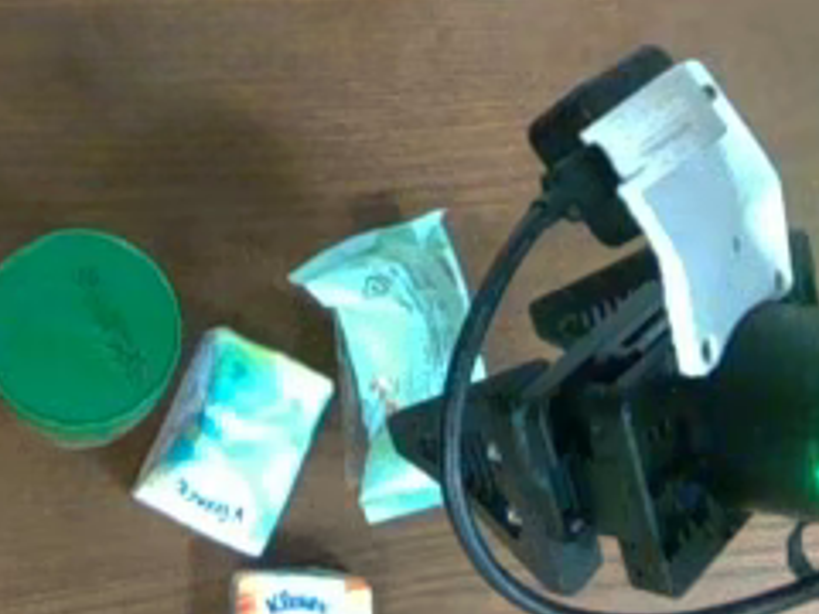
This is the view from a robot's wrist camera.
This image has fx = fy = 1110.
Sweeping your gaze from the left side of the picture, which of the green screw lid or the teal packet located at (x=383, y=278) would you notice earlier?
=> the green screw lid
To keep the teal packet located at (x=383, y=278) from colliding with the green screw lid, which sideways direction in the image should it not be moved, right or left?
=> left
